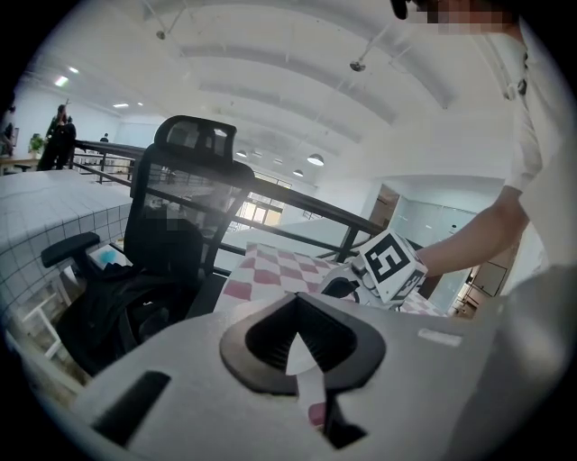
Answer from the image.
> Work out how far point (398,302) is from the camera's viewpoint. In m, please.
The camera is 0.16 metres from point (398,302).
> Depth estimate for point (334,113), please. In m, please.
The camera is 2.92 metres from point (334,113).
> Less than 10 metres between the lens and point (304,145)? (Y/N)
Y
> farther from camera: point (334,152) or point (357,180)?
Point (334,152).
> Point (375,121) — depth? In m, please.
2.56 metres or so.
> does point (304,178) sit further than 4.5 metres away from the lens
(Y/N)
Y
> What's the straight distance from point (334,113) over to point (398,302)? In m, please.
I'd say 4.31 metres.
